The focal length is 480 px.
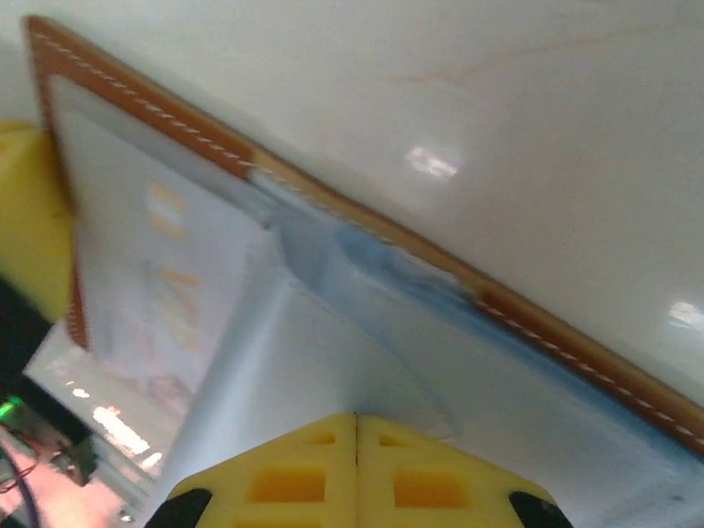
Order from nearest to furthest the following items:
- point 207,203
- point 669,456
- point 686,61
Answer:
point 686,61 → point 669,456 → point 207,203

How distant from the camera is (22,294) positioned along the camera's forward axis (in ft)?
0.304

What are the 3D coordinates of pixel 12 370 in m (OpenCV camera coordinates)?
(-0.070, 0.022, 0.097)

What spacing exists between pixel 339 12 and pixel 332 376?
62 millimetres

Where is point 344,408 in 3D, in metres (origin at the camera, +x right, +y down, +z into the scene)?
(-0.001, 0.029, 0.095)

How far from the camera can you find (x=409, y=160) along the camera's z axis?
0.070 meters

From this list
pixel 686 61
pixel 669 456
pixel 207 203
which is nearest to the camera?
pixel 686 61

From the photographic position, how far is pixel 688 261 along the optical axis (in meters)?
0.058

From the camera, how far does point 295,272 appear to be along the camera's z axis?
8.3 centimetres

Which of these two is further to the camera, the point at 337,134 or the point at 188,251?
the point at 188,251

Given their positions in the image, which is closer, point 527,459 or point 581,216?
point 581,216

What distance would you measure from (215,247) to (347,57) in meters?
0.046

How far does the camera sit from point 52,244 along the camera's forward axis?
97 mm

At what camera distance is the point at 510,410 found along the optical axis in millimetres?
80

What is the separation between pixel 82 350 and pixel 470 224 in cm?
16.9

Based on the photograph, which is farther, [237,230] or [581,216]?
[237,230]

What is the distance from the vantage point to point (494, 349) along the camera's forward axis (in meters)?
0.076

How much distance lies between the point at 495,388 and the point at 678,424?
26 millimetres

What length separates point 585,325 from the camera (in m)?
0.070

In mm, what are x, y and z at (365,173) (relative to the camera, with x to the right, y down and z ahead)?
(2, -14, 75)

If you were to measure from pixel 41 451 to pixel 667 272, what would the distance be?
32.3 cm

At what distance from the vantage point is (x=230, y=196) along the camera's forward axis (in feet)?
0.290

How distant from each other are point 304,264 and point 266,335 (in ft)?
0.069
